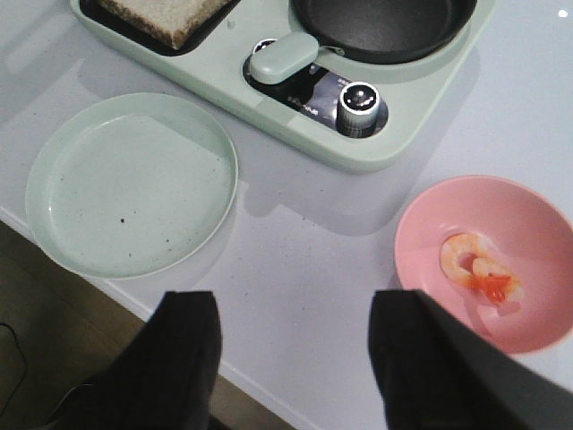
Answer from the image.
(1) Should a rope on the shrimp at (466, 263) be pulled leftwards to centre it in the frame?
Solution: Yes
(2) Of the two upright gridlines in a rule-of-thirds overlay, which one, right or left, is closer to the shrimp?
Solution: Right
